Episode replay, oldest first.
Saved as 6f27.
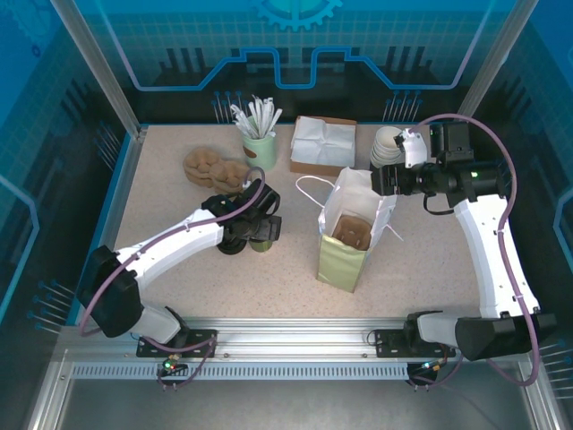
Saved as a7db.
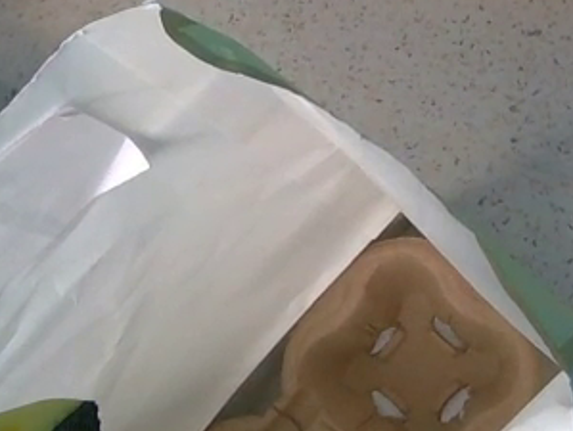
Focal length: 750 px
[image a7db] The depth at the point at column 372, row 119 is 41.5 cm.
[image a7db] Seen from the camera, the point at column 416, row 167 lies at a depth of 40.1 cm.
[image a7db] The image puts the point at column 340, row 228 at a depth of 33.2 cm.
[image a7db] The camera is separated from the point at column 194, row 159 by 22.6 cm.
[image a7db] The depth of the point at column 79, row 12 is 49.9 cm.
